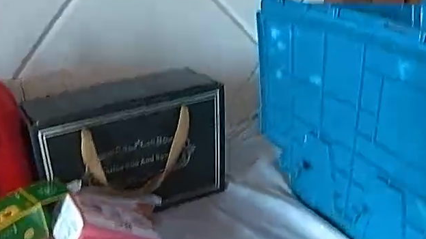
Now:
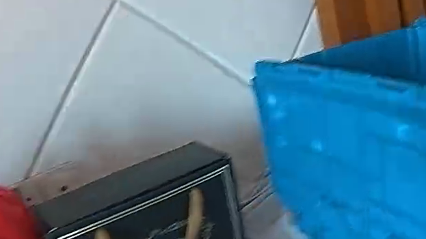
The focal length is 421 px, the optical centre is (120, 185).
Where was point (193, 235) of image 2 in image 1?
[175, 153]
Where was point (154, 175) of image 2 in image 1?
[146, 89]
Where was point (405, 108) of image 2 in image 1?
[410, 50]
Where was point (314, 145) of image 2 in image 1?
[312, 79]
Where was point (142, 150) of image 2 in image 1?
[132, 73]
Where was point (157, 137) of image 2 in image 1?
[149, 63]
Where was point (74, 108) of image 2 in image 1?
[72, 19]
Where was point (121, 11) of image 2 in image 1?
out of view
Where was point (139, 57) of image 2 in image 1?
out of view
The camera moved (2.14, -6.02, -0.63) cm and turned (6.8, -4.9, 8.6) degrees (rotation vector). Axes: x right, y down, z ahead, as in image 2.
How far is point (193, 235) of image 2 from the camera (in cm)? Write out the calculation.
In image 1: (175, 153)
Lens distortion: small
With the camera's turn undone = (175, 153) rotated by (-6.8, 4.9, -8.6) degrees = (210, 192)
Parallax in y = 192 - 235 = -43 px
Pixels from centre = 192 - 185 = 7 px
Depth = (focal length * move down - pixels from centre * move ahead) / parallax = (421 * (-6.02) - 7 * (-0.63)) / (-43) = (-2534.42 - (-4.41)) / (-43) = -2530.01 / (-43) = 58.8 cm
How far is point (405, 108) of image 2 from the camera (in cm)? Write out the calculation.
In image 1: (410, 50)
Lens distortion: too large to triangulate
Depth by eye ~ 29.5 cm
